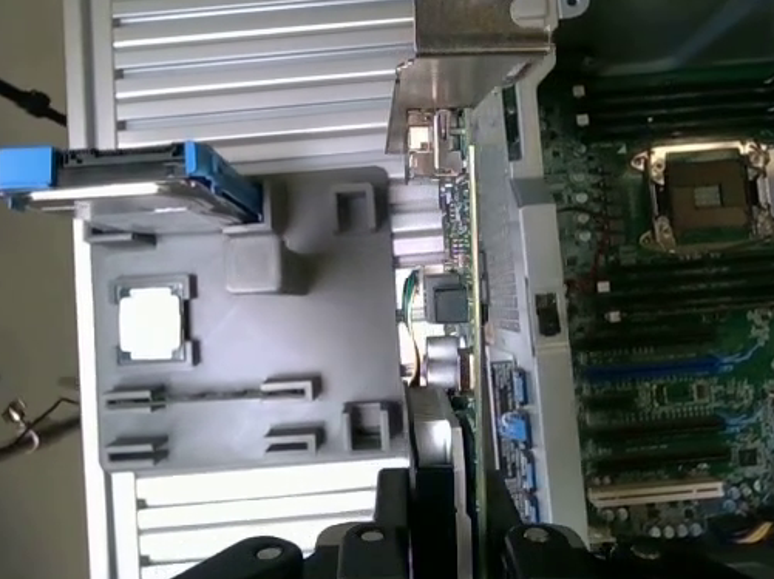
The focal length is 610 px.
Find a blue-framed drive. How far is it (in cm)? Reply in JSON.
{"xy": [176, 187], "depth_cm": 30.3}
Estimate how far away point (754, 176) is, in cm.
42.3
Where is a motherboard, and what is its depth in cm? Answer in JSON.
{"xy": [720, 192], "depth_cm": 42.5}
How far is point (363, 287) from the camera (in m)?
0.442
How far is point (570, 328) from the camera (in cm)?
42.1
